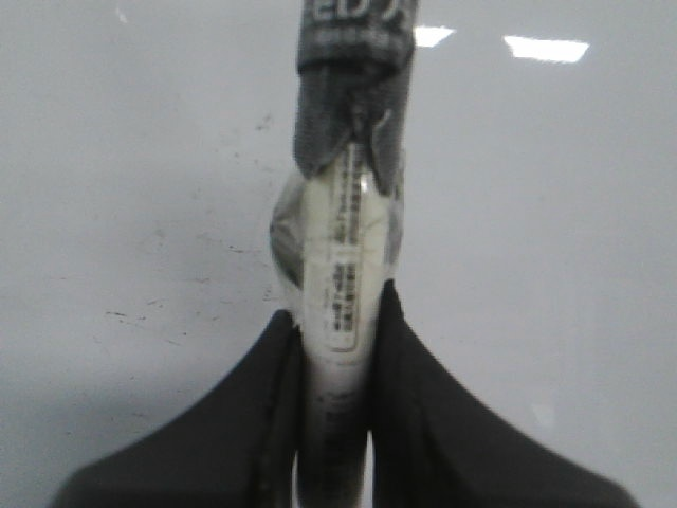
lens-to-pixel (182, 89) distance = 18cm
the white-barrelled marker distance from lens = 10cm
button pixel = not in the image
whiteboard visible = yes
